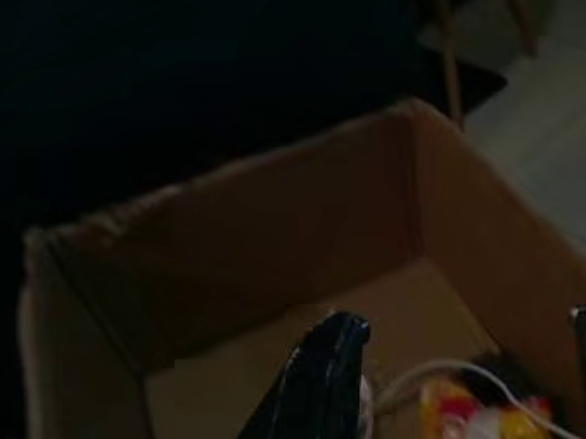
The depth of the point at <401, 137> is 57.2cm.
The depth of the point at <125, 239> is 54.0cm.
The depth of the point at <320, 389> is 8.3cm.
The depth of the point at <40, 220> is 53.3cm.
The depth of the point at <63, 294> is 52.5cm.
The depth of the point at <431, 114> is 54.3cm.
